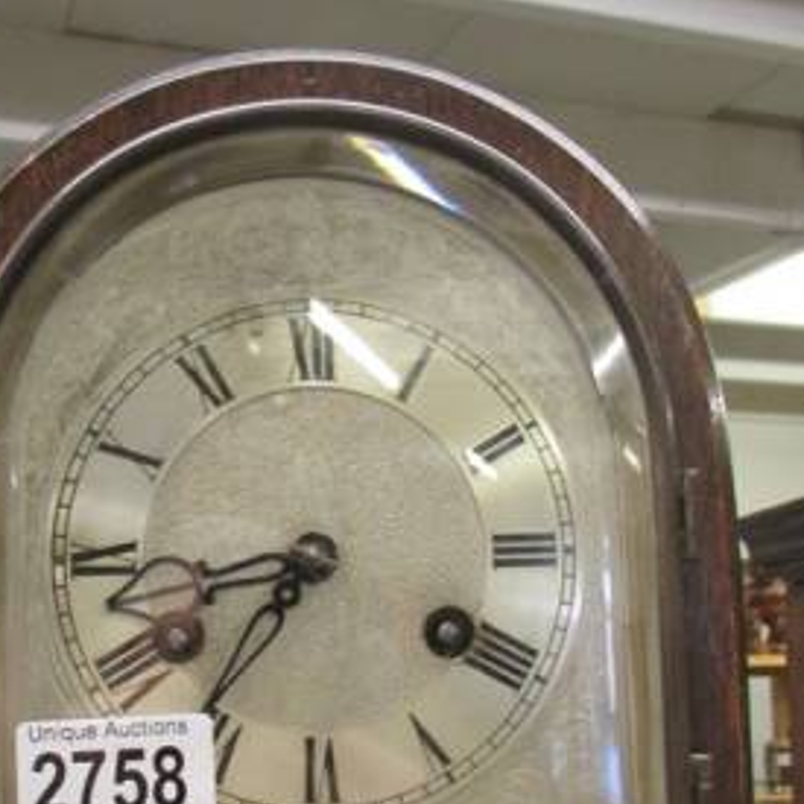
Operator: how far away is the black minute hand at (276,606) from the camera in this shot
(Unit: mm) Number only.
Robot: 478
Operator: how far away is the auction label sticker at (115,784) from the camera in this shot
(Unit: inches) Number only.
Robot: 17.9
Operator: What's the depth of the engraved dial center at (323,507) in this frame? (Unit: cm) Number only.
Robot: 48.4
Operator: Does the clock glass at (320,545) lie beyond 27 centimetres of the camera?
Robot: Yes
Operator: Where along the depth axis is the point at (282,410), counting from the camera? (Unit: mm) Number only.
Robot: 491
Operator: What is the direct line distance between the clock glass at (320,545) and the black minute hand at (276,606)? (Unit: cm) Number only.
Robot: 2.0
